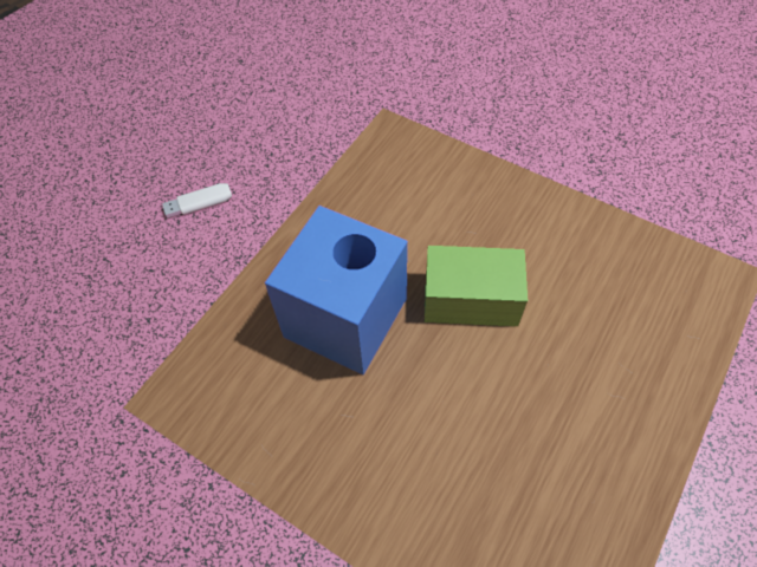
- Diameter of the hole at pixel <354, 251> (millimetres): 26 mm
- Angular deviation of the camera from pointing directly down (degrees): 31 deg
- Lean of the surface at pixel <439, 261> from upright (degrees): 90 deg
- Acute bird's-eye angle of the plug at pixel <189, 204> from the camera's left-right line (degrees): 22 deg
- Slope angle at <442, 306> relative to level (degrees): 90 deg
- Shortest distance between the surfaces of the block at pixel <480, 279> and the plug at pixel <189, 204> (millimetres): 165 mm
